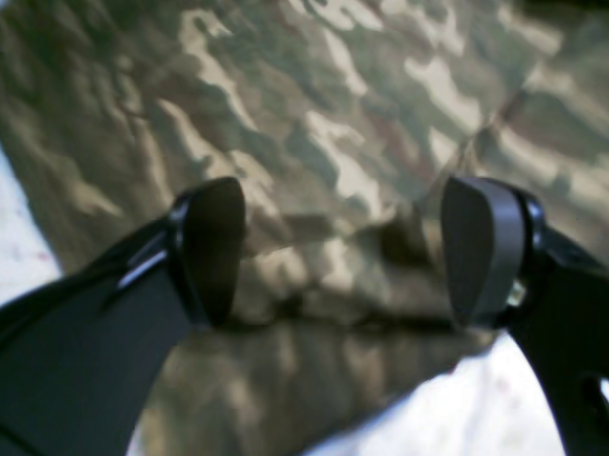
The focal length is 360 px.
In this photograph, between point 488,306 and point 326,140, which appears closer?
point 488,306

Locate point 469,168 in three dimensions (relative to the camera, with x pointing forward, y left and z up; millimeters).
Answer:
(195, -95, 35)

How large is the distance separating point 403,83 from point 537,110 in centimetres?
7.9

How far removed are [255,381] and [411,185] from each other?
14.9 cm

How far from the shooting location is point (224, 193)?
100mm

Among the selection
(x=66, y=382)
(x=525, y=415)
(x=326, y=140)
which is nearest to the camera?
(x=66, y=382)

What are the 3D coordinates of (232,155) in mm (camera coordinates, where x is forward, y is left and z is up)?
(244, 46, 48)

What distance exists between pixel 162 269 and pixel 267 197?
15.4 cm

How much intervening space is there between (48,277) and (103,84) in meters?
0.146

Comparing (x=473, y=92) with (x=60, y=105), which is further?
(x=60, y=105)

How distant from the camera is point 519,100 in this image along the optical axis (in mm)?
191

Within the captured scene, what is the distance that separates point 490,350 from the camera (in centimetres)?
16.8

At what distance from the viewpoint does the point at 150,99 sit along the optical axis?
272 mm

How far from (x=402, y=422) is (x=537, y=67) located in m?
0.213

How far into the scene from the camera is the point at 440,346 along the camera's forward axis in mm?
179

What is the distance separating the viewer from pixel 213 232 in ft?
0.310

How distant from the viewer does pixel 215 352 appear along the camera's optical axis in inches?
8.99

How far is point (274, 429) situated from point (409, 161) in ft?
0.578

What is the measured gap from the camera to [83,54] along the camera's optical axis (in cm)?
29.4

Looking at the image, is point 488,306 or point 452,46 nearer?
point 488,306

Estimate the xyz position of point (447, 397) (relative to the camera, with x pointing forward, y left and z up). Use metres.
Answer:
(0.176, -0.074, -0.088)

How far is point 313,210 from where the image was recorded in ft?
0.725

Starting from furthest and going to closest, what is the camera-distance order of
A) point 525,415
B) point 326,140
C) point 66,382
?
point 326,140 > point 525,415 > point 66,382
